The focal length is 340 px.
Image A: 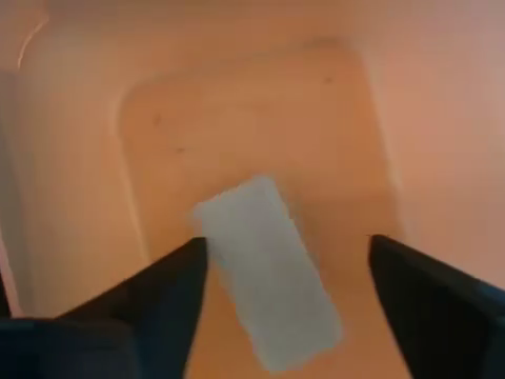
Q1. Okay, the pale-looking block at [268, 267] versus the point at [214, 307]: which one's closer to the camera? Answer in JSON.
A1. {"estimate": "pale-looking block at [268, 267]"}

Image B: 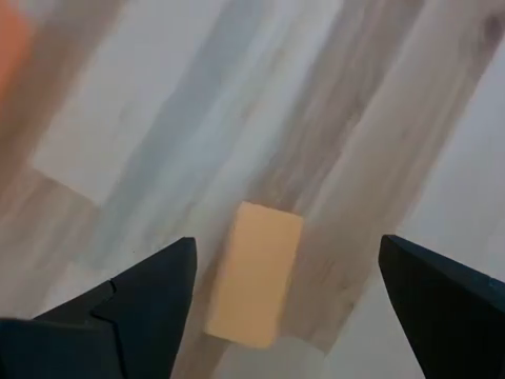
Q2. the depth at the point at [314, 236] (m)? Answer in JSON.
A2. {"estimate_m": 0.167}

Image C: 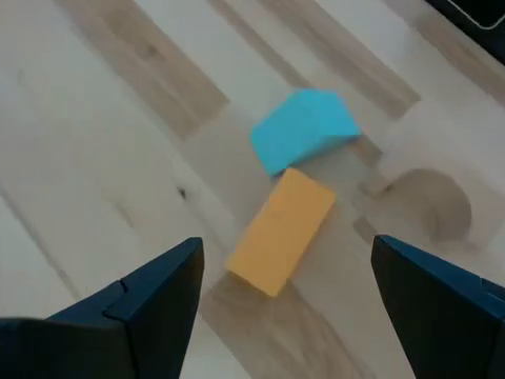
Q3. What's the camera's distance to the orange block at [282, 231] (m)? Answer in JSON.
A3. {"estimate_m": 0.169}

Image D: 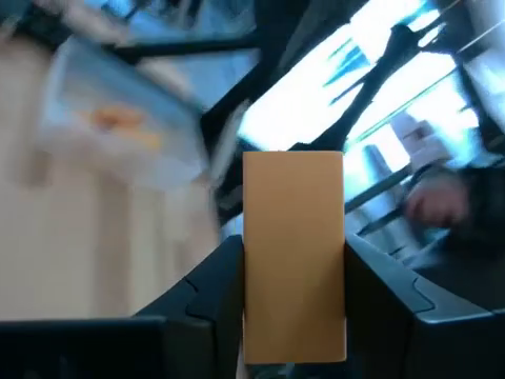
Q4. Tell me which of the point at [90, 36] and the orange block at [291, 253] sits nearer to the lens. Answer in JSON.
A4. {"estimate": "orange block at [291, 253]"}

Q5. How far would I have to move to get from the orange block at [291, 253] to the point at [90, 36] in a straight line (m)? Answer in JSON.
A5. {"estimate_m": 0.534}

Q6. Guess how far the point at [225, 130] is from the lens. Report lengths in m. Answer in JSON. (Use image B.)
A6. {"estimate_m": 0.170}

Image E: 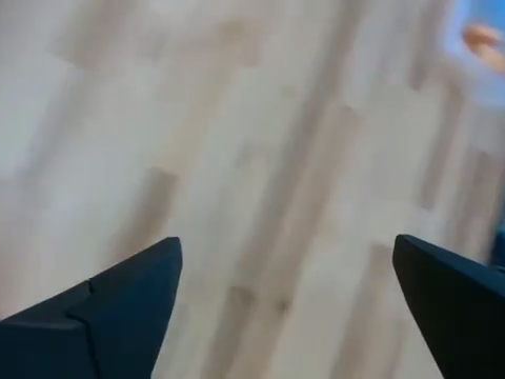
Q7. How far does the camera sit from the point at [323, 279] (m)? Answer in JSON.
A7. {"estimate_m": 0.419}

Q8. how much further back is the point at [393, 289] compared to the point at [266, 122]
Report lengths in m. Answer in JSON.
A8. {"estimate_m": 0.067}

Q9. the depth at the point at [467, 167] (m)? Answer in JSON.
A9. {"estimate_m": 0.526}

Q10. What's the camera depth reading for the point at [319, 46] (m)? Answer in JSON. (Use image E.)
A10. {"estimate_m": 0.427}

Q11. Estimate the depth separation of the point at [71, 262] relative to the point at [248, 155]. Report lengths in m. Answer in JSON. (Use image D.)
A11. {"estimate_m": 0.214}

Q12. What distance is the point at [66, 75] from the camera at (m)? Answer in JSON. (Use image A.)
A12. {"estimate_m": 0.145}

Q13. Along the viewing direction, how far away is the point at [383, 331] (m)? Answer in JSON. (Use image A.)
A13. {"estimate_m": 0.144}

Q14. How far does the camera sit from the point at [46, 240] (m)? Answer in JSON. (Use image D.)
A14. {"estimate_m": 0.305}

